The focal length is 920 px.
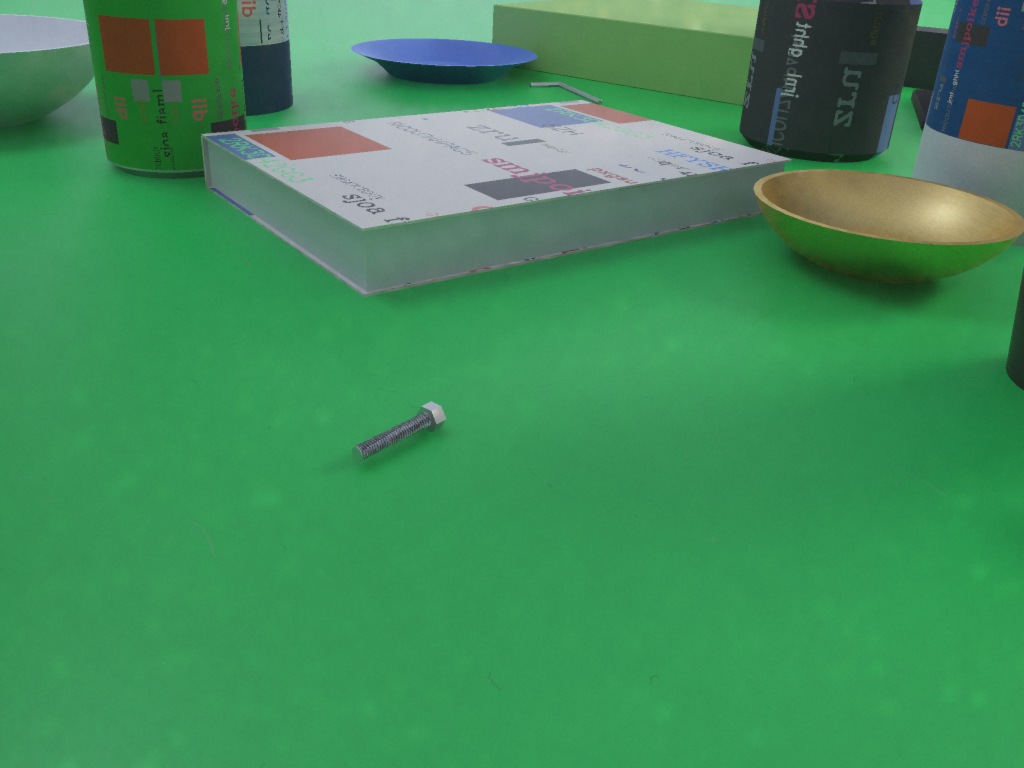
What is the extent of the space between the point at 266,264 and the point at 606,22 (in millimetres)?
472

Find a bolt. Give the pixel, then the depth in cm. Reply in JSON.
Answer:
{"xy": [402, 431], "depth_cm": 22.8}

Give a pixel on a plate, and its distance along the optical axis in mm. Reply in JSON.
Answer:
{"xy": [444, 56], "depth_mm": 765}

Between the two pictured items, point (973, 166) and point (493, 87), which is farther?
point (493, 87)

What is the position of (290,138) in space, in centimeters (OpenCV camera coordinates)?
(-9.8, -10.9, 41.0)

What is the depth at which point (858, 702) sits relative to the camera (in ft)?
0.531

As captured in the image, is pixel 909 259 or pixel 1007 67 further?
pixel 1007 67

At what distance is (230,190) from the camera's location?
1.316 feet

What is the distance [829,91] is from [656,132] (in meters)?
0.116

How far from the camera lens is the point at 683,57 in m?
0.685

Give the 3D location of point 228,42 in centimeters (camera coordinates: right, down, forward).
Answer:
(-12.9, -15.6, 42.0)

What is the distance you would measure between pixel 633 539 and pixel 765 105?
0.398 metres

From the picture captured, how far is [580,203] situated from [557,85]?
37.8 cm

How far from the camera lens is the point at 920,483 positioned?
227 millimetres

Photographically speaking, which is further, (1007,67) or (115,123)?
(115,123)

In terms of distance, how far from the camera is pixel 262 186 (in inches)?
14.57

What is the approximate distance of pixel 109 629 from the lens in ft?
0.552

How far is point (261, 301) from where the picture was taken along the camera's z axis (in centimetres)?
30.7

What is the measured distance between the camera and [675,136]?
1.489ft
